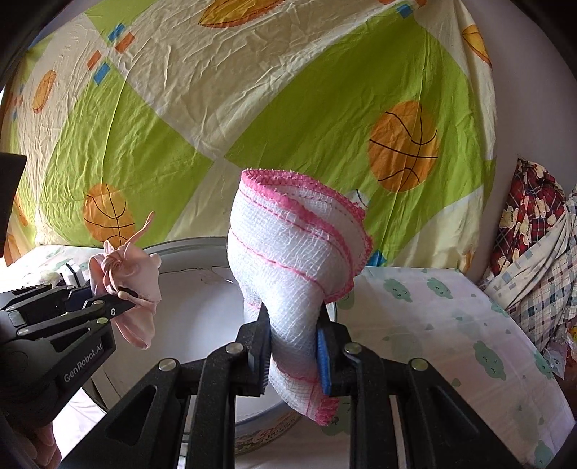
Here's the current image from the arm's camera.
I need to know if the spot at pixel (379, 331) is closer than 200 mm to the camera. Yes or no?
No.
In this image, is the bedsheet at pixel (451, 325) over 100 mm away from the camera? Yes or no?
Yes.
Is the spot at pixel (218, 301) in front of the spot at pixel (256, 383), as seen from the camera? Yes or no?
No.
